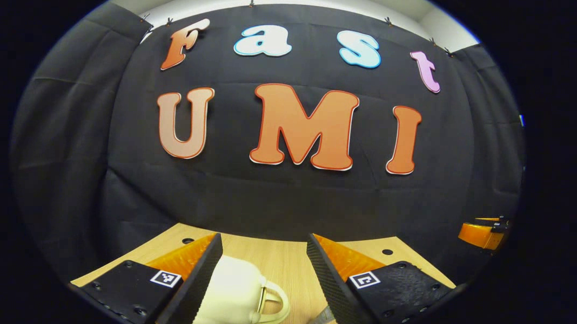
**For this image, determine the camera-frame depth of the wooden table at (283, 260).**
55.6 cm.

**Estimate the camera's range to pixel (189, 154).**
60.7 cm.

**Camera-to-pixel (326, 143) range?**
60.5 cm.

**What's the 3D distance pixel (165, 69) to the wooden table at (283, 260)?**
105.8 cm.

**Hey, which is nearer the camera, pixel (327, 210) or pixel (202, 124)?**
Pixel (202, 124).

